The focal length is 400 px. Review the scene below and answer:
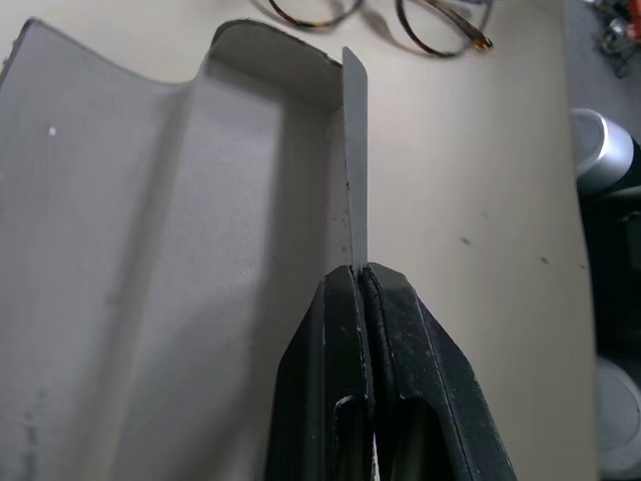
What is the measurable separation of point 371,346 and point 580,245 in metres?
0.15

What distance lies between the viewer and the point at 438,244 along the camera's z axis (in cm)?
15.4

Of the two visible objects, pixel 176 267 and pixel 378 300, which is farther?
pixel 176 267

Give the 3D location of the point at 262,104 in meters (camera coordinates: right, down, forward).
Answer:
(-0.022, -0.051, 0.145)

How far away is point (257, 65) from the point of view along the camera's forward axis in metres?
0.15

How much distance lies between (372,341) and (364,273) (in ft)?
0.07

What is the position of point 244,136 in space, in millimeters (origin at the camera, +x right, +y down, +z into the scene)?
(-26, -36, 133)

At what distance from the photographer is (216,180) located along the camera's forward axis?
12.1 centimetres

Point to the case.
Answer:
(150, 250)

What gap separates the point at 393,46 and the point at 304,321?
16.4cm

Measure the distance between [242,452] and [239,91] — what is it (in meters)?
0.12

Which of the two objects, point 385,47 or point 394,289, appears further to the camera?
point 385,47

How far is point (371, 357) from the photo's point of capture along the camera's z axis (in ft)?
0.22

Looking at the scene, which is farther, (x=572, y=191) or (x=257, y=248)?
(x=572, y=191)

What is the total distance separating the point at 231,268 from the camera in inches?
4.33

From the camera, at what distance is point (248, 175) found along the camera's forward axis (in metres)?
0.13

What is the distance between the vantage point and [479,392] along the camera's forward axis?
62 mm

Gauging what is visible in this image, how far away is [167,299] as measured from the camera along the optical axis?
0.10 meters
